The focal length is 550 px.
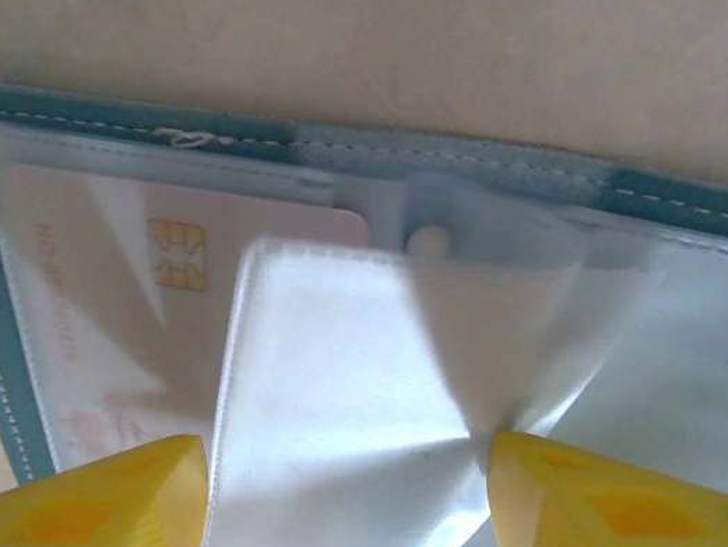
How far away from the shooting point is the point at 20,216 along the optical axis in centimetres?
8.9

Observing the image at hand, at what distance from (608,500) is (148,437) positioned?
88 mm

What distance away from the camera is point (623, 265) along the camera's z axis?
0.267 ft

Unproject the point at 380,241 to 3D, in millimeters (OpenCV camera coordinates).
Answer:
(2, -5, 82)

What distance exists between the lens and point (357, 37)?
2.77 inches

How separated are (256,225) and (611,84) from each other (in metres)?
0.053

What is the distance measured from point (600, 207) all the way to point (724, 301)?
25mm

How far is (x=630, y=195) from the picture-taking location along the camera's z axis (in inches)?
3.01

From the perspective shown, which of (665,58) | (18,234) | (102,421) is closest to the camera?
(665,58)

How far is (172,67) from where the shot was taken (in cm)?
7.5

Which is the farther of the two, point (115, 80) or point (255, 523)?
point (255, 523)

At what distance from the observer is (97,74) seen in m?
0.076

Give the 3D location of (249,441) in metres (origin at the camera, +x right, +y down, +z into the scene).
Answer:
(-0.020, 0.030, 0.098)

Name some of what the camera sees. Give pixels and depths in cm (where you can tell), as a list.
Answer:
- pale credit card (108, 267): 9.3 cm
- clear sleeve leaf (345, 407)
- small snap (425, 239): 8.1 cm

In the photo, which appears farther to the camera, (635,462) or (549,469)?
(635,462)

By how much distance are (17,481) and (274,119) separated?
11.6cm

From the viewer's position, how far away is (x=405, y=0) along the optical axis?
67 millimetres

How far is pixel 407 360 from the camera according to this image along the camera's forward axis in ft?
0.289
